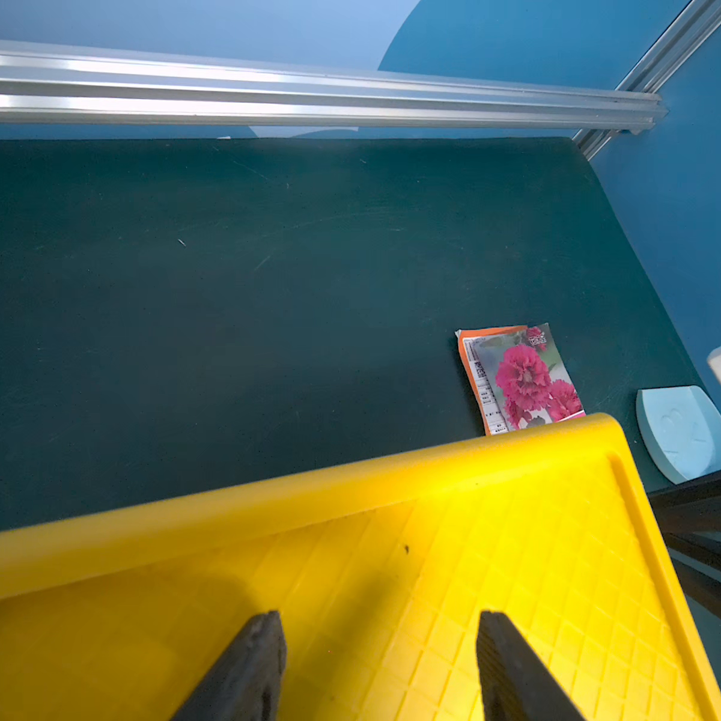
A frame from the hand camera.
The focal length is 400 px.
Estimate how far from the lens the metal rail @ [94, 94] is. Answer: 29.2 cm
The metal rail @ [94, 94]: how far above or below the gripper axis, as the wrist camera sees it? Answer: 12.8 cm up
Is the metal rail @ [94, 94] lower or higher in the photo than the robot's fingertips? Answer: higher
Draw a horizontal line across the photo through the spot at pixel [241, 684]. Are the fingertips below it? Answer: no
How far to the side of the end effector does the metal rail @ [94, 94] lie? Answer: 20.8 cm to the left
